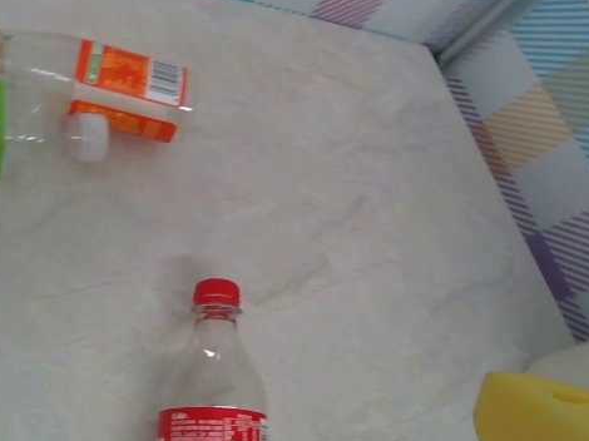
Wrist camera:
**Question:** How should the gripper move sideways to line up with the orange-label bottle at (100,73): to the left or to the right?
**Answer:** Left

**Question:** up or down in the image to move the gripper toward the orange-label bottle at (100,73)?
**Answer:** Up

